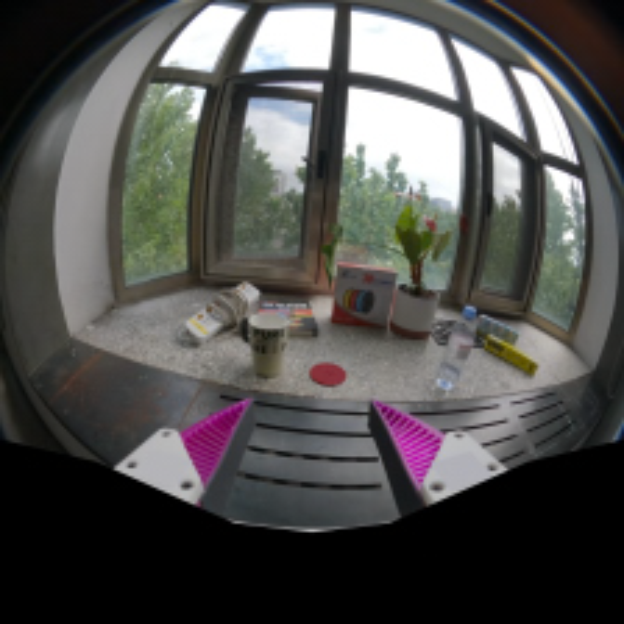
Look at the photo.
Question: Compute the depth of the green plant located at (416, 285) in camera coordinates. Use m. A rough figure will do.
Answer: 0.80 meters

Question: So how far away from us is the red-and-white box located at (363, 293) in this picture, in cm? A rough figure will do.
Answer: 83 centimeters

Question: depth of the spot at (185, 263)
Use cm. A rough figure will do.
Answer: 111 centimeters

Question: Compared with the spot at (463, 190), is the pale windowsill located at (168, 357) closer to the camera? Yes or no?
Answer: yes

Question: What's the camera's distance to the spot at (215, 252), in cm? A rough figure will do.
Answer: 110 centimeters

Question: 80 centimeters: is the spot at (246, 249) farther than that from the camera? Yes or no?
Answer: yes

